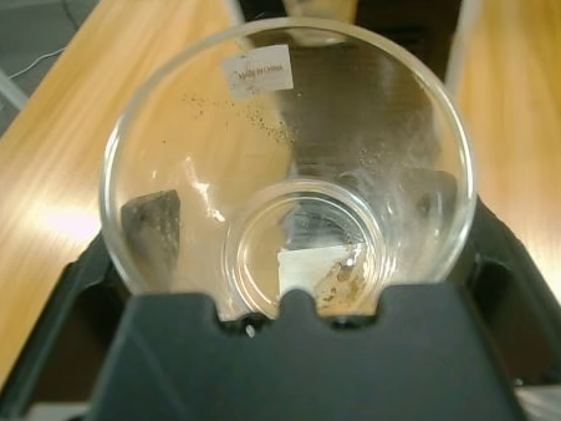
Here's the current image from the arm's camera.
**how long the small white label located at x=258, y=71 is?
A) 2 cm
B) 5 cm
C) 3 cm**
A

